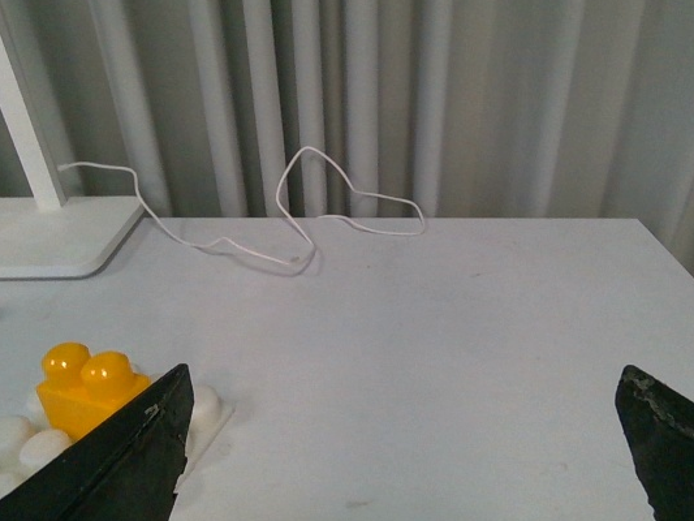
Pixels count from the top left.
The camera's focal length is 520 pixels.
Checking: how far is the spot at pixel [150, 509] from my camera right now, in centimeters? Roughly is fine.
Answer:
8 cm.
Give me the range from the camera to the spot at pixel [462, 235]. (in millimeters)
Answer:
562 mm.
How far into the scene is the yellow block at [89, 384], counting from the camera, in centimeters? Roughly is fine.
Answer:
28 cm.
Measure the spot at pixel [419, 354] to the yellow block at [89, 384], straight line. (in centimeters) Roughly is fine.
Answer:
23 cm.
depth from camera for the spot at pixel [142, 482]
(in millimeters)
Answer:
80 mm.
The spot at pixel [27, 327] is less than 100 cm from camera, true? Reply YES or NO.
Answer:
YES.
